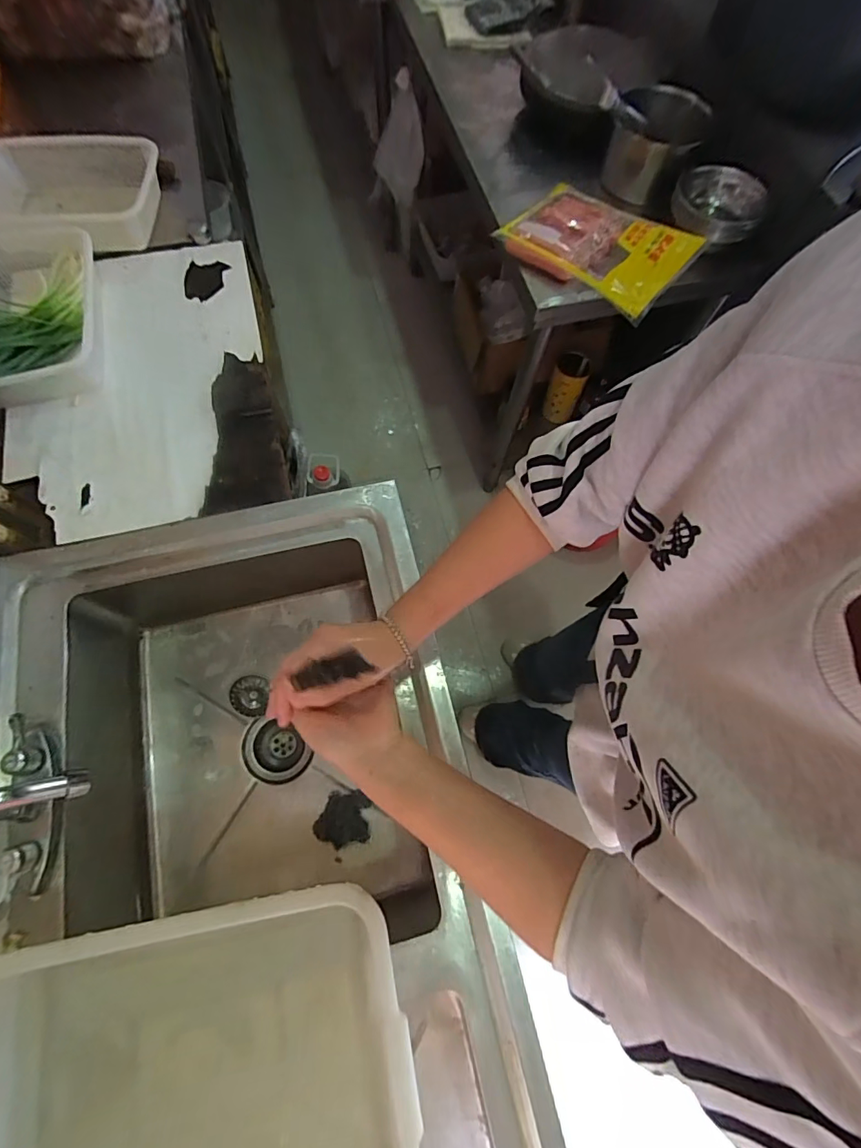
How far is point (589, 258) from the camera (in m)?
0.826
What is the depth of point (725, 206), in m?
0.835
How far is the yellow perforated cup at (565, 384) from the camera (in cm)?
138.1
